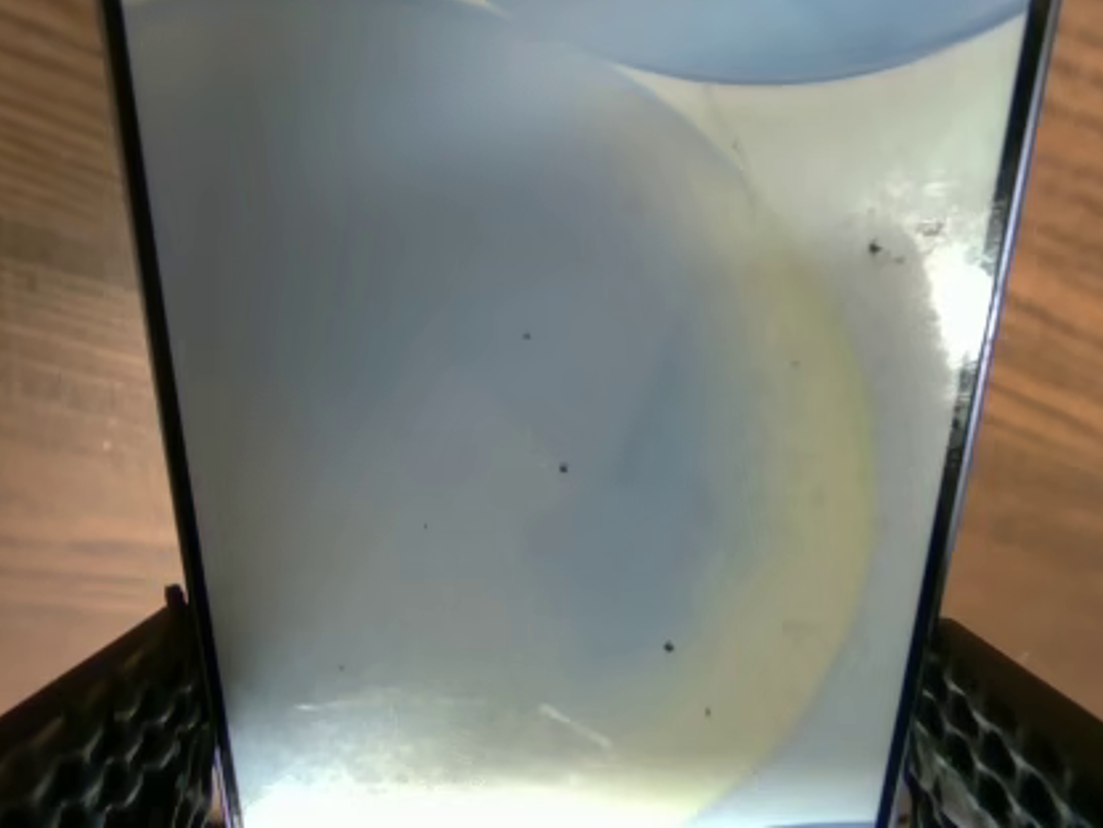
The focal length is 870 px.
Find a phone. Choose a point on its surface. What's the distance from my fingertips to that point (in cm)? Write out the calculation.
Where the fingertips would meet: at (563, 656), depth ≈ 9.5 cm
Phone: at (574, 128), depth ≈ 6.9 cm
Ahead = object depth − fingertip depth = 6.9 − 9.5 = -2.6 cm
Right of the fingertips ≈ 0.1 cm
Down from the fingertips ≈ -5.1 cm
Straight-line distance = √(ahead² + right² + down²) = √((-2.6)² + 0.1² + (-5.1)²) = 5.7 cm
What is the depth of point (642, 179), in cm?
7.1
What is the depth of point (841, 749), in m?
0.093
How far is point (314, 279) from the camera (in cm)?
7.4
